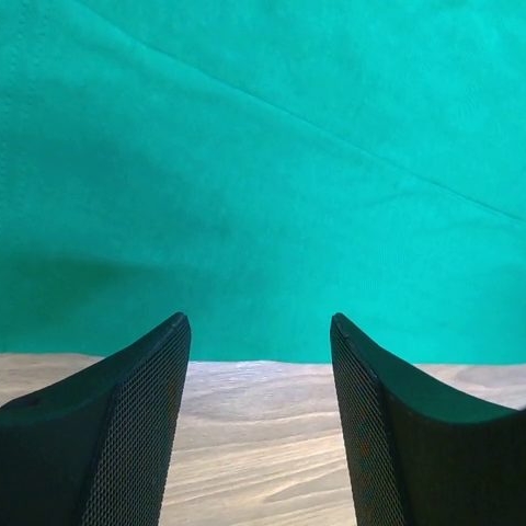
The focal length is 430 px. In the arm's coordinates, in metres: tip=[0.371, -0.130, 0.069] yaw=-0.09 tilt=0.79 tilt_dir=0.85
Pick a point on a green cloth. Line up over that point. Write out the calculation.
Green cloth: at (254, 167)
Where the gripper would land: (201, 283)
Error right in the image ≈ 0.028 m
Error up in the image ≈ 0.051 m
Image right, in the arm's axes = (cos(yaw), sin(yaw)) = (cos(-0.09), sin(-0.09)) = (0.996, -0.090)
Image up, in the arm's axes = (-sin(yaw), cos(yaw)) = (0.090, 0.996)
Move = error right · image right + error up · image up = 0.028 · (0.996, -0.090) + 0.051 · (0.090, 0.996) = (0.032, 0.048) m
Goal = tip + move = (0.371, -0.130) + (0.032, 0.048) = (0.403, -0.082) m
Distance to move = √(0.032² + 0.048²) = 0.058 m
Lined up before moving (within 0.02 m)? 0.058 ≥ 0.02, so no
